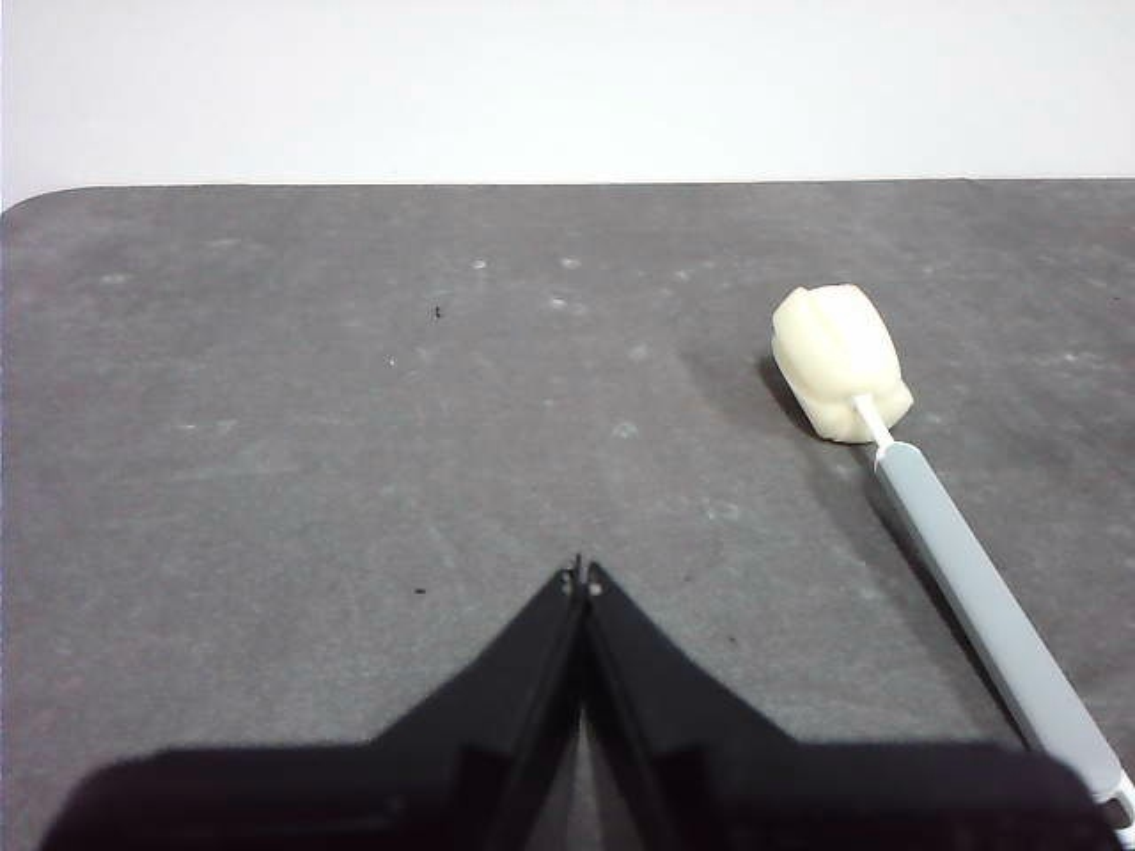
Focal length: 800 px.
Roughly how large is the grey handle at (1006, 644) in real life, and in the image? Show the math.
Actual span ≈ 14.6 cm
Opposite edges: (881, 449), (1105, 799)
Span in the image = √((1105 − 881)² + (799 − 449)²) = 416 px
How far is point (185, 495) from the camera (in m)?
0.333
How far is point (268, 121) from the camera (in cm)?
67.0
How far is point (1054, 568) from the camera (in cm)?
31.7
